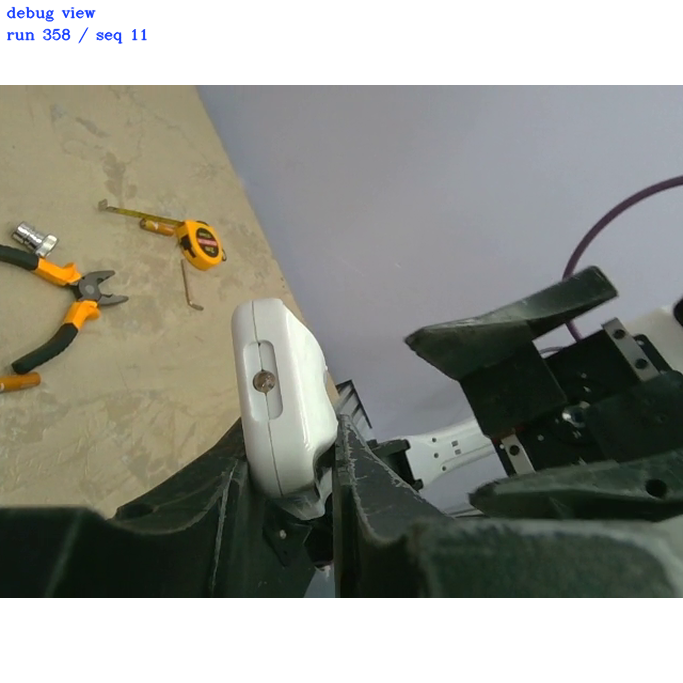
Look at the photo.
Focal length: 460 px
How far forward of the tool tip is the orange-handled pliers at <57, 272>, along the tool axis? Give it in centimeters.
approx. 21.1 centimetres
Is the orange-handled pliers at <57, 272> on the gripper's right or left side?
left
